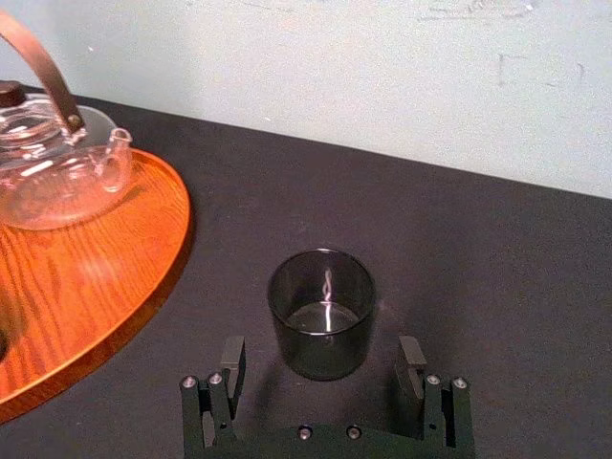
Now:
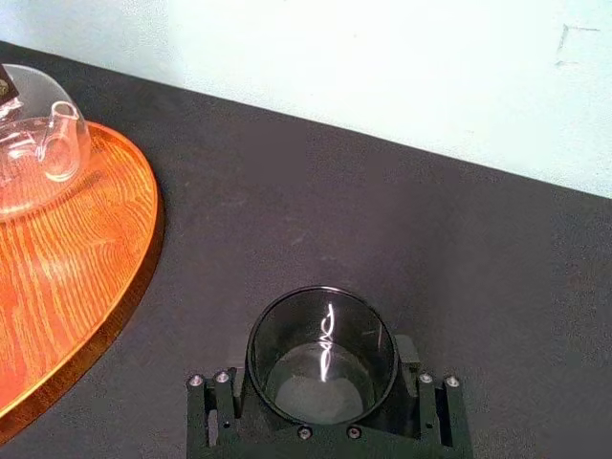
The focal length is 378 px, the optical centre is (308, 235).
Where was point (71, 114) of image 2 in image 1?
[125, 137]
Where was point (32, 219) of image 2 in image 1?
[88, 223]
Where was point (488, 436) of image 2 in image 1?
[453, 362]
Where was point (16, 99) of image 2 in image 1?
[82, 129]
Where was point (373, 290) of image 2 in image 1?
[363, 264]
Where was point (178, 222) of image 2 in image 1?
[205, 221]
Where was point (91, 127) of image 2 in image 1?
[132, 152]
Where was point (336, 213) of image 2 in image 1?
[333, 209]
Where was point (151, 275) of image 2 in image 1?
[186, 261]
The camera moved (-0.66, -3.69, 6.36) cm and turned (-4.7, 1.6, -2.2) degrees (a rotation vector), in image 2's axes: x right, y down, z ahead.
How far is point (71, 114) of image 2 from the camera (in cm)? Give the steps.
In image 1: (125, 137)
Lens distortion: small
Corrected for the turn = (125, 137) rotated by (4.7, -1.6, 2.2) degrees = (111, 94)
Shift in x = 111 − 71 = 40 px
Pixels from centre = 111 − 308 = -197 px
Depth = (focal length × move right − pixels from centre × move ahead) / shift = (378 × (-0.66) − (-197) × 6.36) / 40 = (-249.48 − (-1252.92)) / 40 = 1003.44 / 40 = 25.1 cm
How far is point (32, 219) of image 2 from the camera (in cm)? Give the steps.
In image 1: (88, 223)
Lens distortion: small
Corrected for the turn = (88, 223) rotated by (4.7, -1.6, 2.2) degrees = (73, 182)
Shift in x = 73 − 32 = 41 px
Pixels from centre = 73 − 308 = -235 px
Depth = (focal length × move right − pixels from centre × move ahead) / shift = (378 × (-0.66) − (-235) × 6.36) / 41 = (-249.48 − (-1494.6)) / 41 = 1245.12 / 41 = 30.4 cm
